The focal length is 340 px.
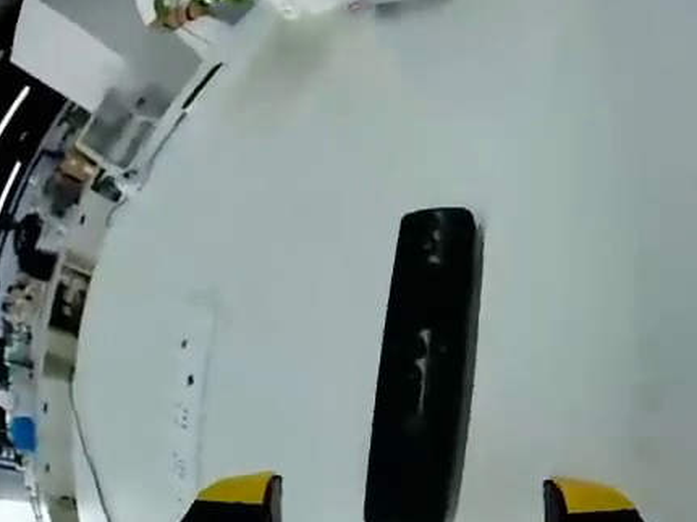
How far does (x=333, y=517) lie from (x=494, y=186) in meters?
0.197

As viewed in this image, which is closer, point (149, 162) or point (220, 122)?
point (220, 122)

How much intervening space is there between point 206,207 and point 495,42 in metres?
0.305

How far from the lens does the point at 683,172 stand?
0.351ft

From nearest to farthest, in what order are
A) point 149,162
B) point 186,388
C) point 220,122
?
point 186,388
point 220,122
point 149,162

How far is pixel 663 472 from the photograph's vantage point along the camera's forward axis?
0.234ft

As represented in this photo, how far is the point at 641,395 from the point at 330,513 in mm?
164

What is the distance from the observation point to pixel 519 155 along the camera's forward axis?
16.3cm

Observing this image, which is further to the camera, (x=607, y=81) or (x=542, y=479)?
(x=607, y=81)

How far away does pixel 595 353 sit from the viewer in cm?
10.9

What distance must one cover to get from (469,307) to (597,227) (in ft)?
0.240

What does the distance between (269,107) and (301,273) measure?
231mm

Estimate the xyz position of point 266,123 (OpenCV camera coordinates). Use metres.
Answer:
(-0.091, -0.144, 0.334)

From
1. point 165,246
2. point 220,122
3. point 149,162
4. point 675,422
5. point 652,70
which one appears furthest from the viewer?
point 149,162

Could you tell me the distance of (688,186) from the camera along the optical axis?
10.4cm

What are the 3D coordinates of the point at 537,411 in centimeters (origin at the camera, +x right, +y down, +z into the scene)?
(7.6, 6.1, 11.4)

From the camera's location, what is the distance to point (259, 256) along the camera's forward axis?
249mm

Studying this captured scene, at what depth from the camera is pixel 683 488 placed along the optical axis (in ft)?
0.203

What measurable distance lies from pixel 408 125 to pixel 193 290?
0.227 metres

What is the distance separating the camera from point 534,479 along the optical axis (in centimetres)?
10.3

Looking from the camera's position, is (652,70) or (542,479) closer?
(542,479)

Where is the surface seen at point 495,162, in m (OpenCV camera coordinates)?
(0.077, -0.056, 0.170)

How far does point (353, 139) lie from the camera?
241 millimetres
